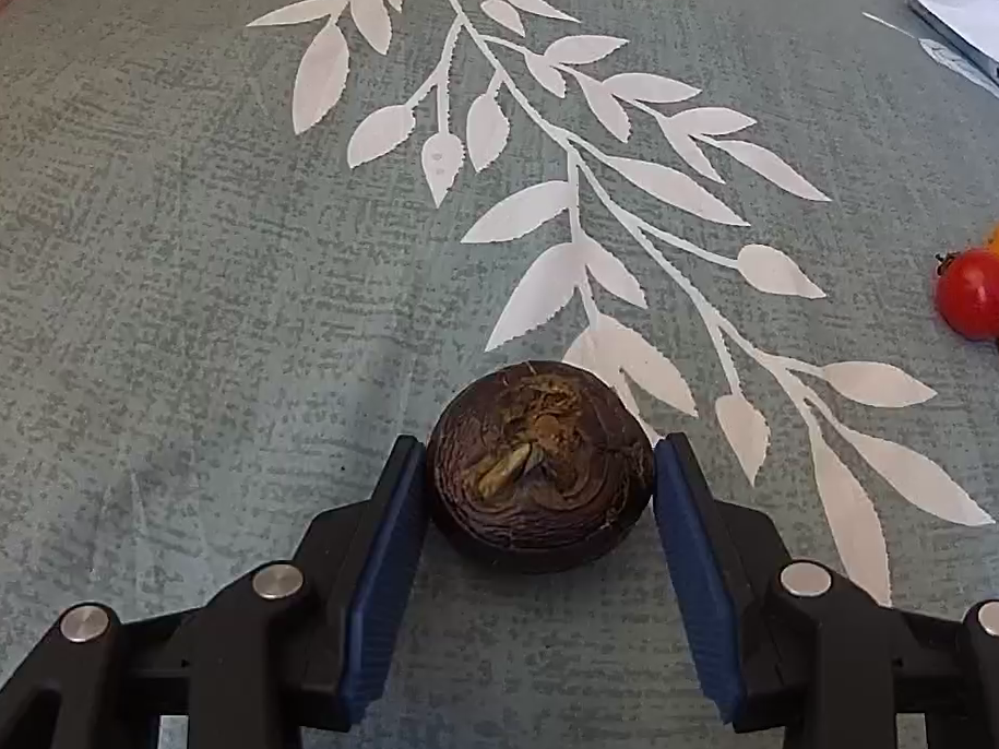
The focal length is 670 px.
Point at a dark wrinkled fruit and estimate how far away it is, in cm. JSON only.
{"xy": [540, 466], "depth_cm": 10.7}
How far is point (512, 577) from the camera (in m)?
0.119
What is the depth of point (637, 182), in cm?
20.3
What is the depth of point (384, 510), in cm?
9.2
